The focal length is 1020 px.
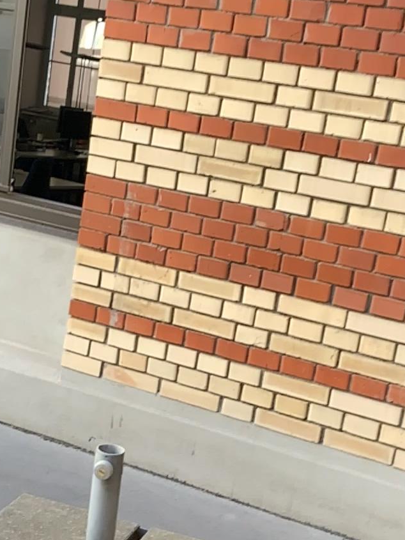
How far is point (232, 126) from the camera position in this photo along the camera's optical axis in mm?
3623

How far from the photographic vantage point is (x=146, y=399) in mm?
3851

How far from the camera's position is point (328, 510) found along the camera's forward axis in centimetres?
355

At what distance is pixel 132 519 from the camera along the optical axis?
11.3 ft

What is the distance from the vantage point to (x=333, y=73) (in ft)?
11.3

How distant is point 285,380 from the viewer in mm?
3601

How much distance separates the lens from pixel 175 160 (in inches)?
147

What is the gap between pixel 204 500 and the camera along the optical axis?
363 centimetres

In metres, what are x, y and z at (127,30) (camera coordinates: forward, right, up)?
(3.79, -0.27, 0.86)

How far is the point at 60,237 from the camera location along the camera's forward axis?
4.11 meters

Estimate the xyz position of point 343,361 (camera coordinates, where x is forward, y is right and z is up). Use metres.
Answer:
(3.50, 0.48, -0.31)

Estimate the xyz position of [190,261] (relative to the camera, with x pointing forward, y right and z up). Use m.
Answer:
(3.73, -0.05, 0.03)
